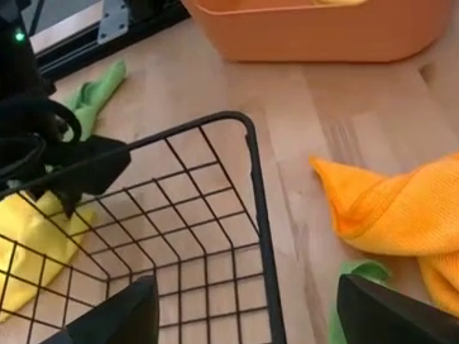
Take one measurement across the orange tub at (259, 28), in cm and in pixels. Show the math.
Physical size ≈ 23.9 cm
Edges: (204, 29), (444, 29)
Size in pixels = 444 - 204 = 240 px
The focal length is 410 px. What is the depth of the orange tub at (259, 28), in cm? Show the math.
Depth = focal length × physical size / size in pixels = 410 × 23.9 / 240 = 40.8 cm
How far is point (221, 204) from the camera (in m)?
0.395
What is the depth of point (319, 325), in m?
0.303
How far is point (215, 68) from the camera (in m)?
0.509
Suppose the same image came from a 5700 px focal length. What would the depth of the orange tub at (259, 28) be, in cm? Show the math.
Depth = focal length × physical size / size in pixels = 5700 × 23.9 / 240 = 567.6 cm
